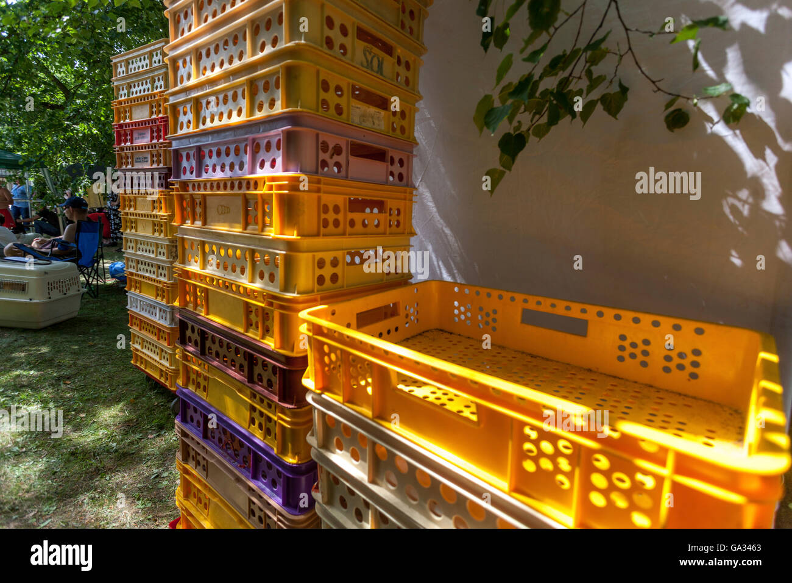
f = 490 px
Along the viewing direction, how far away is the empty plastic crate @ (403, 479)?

About 81.1 centimetres

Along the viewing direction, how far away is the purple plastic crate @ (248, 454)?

About 117.0 centimetres

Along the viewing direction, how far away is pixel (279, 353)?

About 105.5 centimetres

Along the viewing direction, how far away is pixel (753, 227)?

About 106.1 centimetres

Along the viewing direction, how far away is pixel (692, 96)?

About 109.6 centimetres

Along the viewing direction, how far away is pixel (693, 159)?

About 110.9 centimetres

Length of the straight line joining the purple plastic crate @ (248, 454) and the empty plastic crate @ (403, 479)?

About 51.5 centimetres

